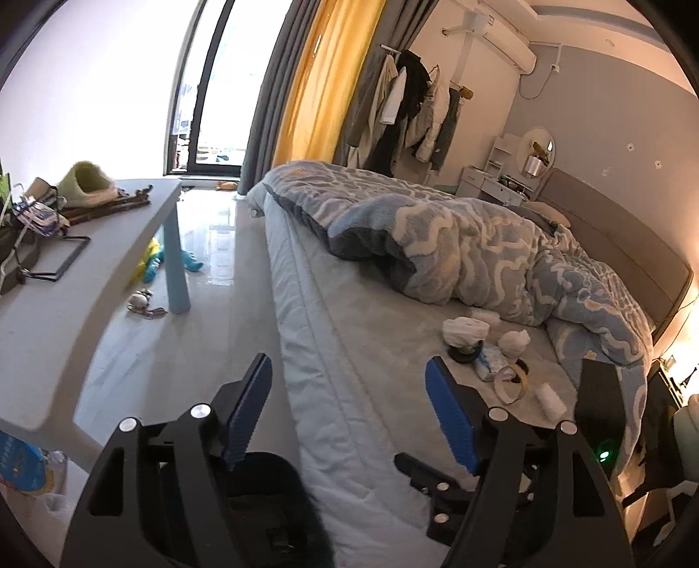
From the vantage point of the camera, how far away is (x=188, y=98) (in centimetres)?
142.0

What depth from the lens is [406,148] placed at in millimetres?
1938

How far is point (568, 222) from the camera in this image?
1.390 m

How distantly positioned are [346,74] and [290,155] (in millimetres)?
732

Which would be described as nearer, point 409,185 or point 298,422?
point 298,422

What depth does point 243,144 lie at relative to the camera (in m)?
1.885

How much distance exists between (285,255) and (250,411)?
592 millimetres

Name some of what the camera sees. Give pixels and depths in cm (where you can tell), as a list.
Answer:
- grey bed sheet (358,350): 32.9 cm
- crumpled white tissue (464,329): 33.9 cm
- tape ring (512,385)
- grey low table (66,306)
- blue-and-white wrapper (493,363): 33.4 cm
- blue patterned quilt (459,245)

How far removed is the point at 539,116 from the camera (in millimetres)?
1648

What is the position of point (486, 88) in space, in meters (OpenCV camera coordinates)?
(1.320, -1.918, 1.759)

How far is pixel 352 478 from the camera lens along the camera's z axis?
0.248m

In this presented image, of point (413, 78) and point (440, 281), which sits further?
point (413, 78)

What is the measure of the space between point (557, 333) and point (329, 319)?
52.2cm

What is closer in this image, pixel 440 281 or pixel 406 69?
pixel 440 281

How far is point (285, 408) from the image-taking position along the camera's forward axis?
66.3 cm

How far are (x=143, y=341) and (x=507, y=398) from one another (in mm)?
945

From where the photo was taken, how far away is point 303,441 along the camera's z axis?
38.6 cm

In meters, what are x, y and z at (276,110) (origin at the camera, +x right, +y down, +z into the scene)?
(-0.475, -1.198, 1.456)
